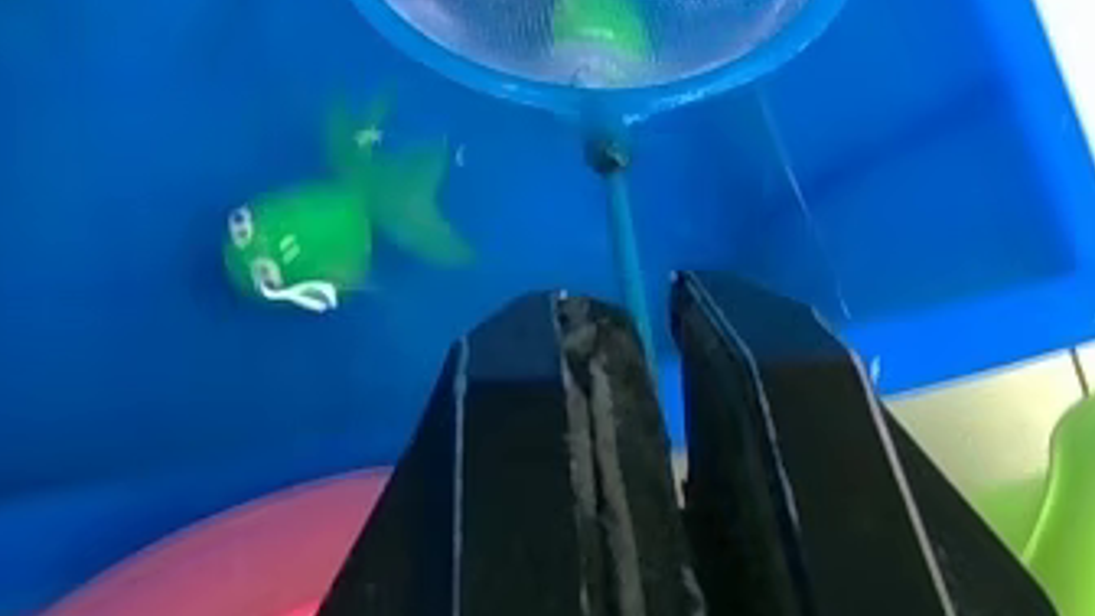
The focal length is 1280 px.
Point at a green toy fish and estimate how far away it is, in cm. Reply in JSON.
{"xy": [298, 249], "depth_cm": 19.7}
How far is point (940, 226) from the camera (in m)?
0.201
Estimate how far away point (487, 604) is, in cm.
6.0
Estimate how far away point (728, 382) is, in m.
0.076
